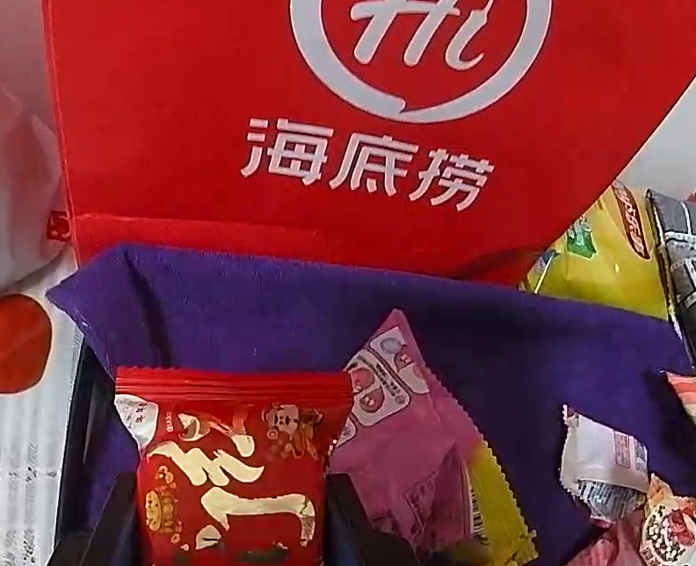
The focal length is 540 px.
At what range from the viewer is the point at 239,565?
0.289 feet

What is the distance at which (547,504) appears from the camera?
231 millimetres

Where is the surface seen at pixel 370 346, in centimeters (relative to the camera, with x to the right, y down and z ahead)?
(0.8, 2.2, 18.8)

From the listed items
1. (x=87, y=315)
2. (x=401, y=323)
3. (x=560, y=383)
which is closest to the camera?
(x=87, y=315)

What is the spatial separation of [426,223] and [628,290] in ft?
0.56

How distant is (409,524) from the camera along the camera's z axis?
0.15 metres

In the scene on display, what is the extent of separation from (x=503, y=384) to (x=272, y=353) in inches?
4.64

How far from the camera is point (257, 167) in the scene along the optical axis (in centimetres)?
19.3

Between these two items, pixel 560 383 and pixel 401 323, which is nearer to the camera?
pixel 401 323

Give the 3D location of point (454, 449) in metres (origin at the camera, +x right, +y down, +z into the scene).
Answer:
(0.036, 0.052, 0.167)

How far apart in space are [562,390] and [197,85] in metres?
0.23

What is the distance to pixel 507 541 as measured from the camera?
0.16 meters

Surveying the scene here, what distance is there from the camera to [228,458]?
3.89 inches

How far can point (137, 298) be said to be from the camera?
200 millimetres

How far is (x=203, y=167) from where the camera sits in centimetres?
18.8

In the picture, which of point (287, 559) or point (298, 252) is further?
point (298, 252)

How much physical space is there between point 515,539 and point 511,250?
13.2 centimetres

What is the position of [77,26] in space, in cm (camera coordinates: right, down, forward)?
(-7.4, -7.8, 13.1)

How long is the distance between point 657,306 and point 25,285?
0.38m

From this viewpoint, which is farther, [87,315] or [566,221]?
[566,221]

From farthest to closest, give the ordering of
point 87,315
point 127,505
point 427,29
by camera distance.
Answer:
point 87,315 → point 427,29 → point 127,505

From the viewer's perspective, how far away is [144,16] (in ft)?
0.45

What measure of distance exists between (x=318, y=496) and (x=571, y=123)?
16.7 centimetres
